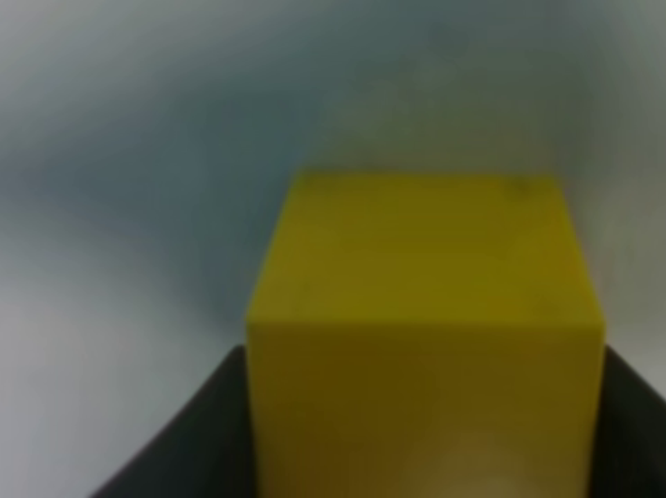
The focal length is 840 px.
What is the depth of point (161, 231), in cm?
13.9
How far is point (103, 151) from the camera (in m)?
0.133
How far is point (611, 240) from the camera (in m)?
0.136
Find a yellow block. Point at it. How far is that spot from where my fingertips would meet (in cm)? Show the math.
Where the fingertips would meet: pixel (429, 375), depth ≈ 12.4 cm
Yellow block: pixel (428, 325), depth ≈ 9.5 cm
Forward = object depth − fingertip depth = 9.5 − 12.4 = -2.9 cm
Right of the fingertips ≈ -0.1 cm
Down from the fingertips ≈ -1.3 cm
Straight-line distance = √(forward² + right² + down²) = √((-2.9)² + (-0.1)² + (-1.3)²) = 3.2 cm
